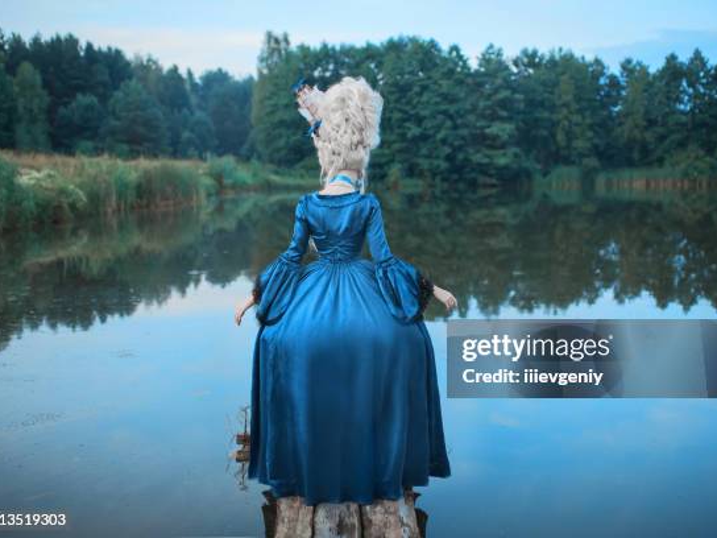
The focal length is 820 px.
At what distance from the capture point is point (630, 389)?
188 inches

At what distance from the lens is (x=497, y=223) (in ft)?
57.1

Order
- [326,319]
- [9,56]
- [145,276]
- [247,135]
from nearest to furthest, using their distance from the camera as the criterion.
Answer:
[326,319] → [145,276] → [9,56] → [247,135]

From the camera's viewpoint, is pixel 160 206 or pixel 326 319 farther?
pixel 160 206

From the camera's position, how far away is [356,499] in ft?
9.05

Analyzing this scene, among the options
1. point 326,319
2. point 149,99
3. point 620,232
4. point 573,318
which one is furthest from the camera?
point 149,99

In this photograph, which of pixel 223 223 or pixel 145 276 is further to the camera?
pixel 223 223

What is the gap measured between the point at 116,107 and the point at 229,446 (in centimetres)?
4267

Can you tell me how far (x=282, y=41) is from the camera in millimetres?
54106

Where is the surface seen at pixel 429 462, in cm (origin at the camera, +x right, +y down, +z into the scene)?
(25, 69, 293)

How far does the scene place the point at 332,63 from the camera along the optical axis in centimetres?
4572

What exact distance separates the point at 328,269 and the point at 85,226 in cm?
1380

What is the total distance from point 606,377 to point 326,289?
8.85ft

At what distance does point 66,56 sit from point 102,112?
3.26m

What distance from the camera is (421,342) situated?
9.09 feet

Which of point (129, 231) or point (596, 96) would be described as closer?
point (129, 231)

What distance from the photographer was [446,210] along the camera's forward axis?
22396mm

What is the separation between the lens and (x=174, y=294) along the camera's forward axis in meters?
8.20

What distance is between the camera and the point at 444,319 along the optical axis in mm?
6819

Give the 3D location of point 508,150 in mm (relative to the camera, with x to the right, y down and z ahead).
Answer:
(7591, -5985, 41612)

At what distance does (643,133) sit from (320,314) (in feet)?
142

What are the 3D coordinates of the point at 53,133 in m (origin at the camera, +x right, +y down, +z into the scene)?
(-14.90, -6.60, 40.48)

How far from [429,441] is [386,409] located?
29 cm
